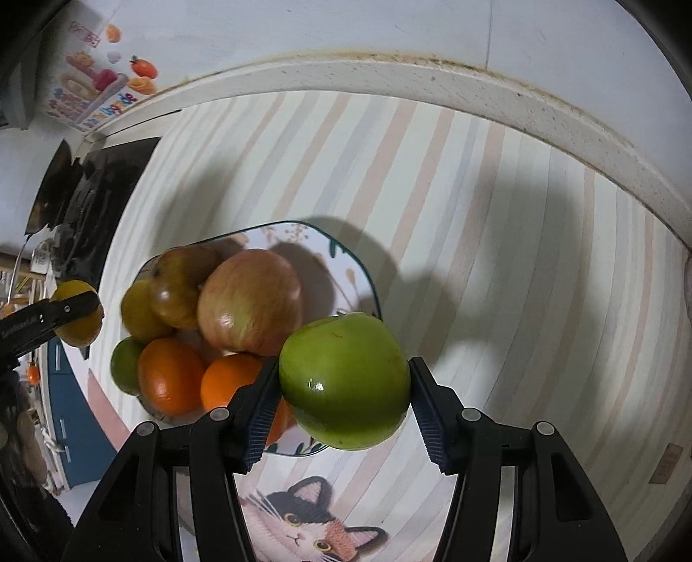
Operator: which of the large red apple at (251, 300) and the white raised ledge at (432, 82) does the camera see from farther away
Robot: the white raised ledge
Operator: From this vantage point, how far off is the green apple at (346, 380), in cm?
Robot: 8.3 cm
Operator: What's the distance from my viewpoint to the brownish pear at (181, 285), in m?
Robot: 0.149 m
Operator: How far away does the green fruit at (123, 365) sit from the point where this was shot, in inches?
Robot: 6.8 in
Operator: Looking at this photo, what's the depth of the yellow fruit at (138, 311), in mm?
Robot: 173 mm
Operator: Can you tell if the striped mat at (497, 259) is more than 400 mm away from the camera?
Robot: no
